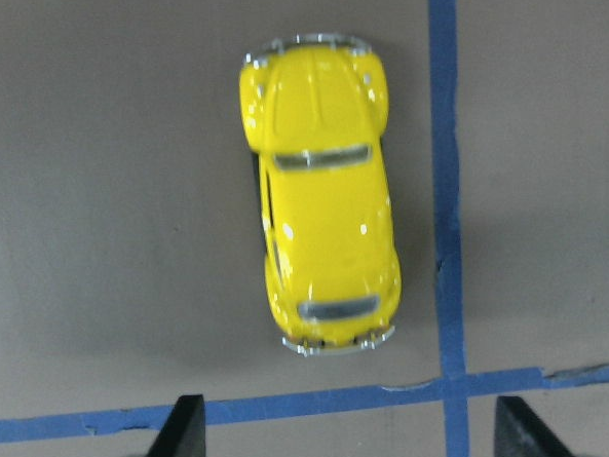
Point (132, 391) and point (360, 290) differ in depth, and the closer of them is point (360, 290).
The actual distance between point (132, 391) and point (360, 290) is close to 4 inches.
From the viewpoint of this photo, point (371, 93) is 6 inches away.
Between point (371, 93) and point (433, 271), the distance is 3 inches.
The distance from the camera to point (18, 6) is 6 inches.
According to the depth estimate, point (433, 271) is 7 inches from the camera.
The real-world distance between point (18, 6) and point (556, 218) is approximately 8 inches.
